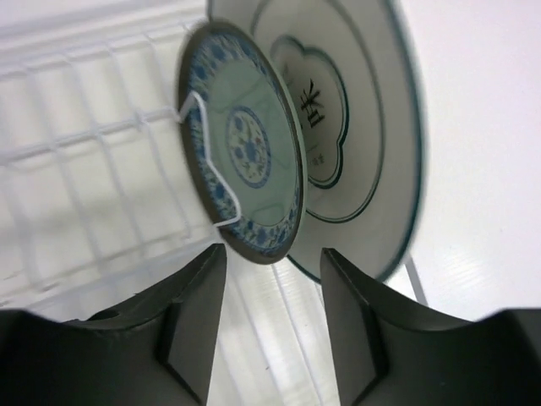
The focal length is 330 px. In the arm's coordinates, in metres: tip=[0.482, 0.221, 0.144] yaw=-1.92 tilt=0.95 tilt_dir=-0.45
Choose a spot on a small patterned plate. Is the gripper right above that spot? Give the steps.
Small patterned plate: at (254, 127)
Going straight down, the gripper lands at: (257, 249)
Error right in the picture ≈ -0.005 m
Error up in the picture ≈ 0.069 m
Picture right, in the arm's axes = (cos(yaw), sin(yaw)) = (cos(-1.92), sin(-1.92)) = (-0.342, -0.940)
Picture up, in the arm's axes = (-sin(yaw), cos(yaw)) = (0.940, -0.342)
Move = error right * picture right + error up * picture up = -0.005 * (-0.342, -0.940) + 0.069 * (0.940, -0.342) = (0.067, -0.019) m
Goal = tip + move = (0.482, 0.221) + (0.067, -0.019) = (0.549, 0.202) m
Length of the move = sqrt(0.067^2 + (-0.019)^2) = 0.070 m
Lined up (within 0.02 m)? 0.070 >= 0.02, so no
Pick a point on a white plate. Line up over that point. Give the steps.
White plate: at (339, 52)
Going straight down, the gripper lands at: (257, 249)
Error right in the picture ≈ 0.028 m
Error up in the picture ≈ 0.088 m
Picture right, in the arm's axes = (cos(yaw), sin(yaw)) = (cos(-1.92), sin(-1.92)) = (-0.342, -0.940)
Picture up, in the arm's axes = (-sin(yaw), cos(yaw)) = (0.940, -0.342)
Move = error right * picture right + error up * picture up = 0.028 * (-0.342, -0.940) + 0.088 * (0.940, -0.342) = (0.073, -0.056) m
Goal = tip + move = (0.482, 0.221) + (0.073, -0.056) = (0.555, 0.165) m
Length of the move = sqrt(0.073^2 + (-0.056)^2) = 0.092 m
Already lined up (within 0.02 m)? 0.092 >= 0.02, so no
